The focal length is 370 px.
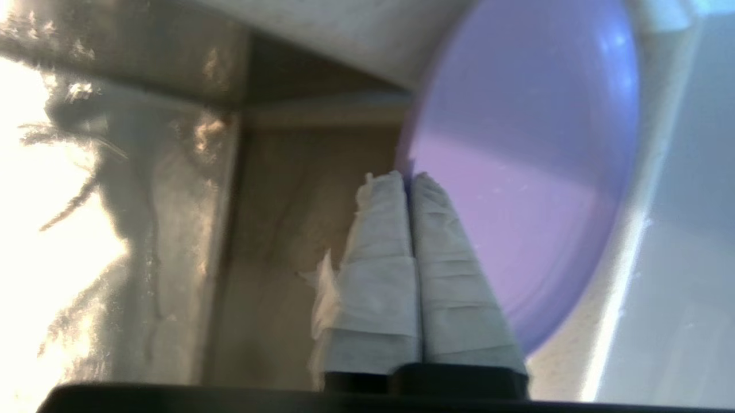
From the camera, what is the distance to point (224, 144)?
327mm

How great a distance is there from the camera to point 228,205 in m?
0.337

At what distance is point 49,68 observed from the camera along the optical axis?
0.248m

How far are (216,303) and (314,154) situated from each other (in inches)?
7.51

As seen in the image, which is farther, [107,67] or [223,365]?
[223,365]

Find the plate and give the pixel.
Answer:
(516, 189)

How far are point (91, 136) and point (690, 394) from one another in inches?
17.86

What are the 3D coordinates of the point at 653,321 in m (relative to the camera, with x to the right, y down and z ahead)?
(0.196, 0.078, 0.250)

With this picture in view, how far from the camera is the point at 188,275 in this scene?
1.091 ft

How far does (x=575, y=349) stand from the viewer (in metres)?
0.272

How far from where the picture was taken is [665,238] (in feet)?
0.805

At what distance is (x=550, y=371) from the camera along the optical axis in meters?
0.282

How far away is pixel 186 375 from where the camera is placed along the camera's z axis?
1.135ft

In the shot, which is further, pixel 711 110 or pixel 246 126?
pixel 246 126

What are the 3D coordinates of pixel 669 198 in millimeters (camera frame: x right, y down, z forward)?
(201, -7, 244)

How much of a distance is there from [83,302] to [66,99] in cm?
15.5

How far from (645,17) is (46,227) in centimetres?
43.2
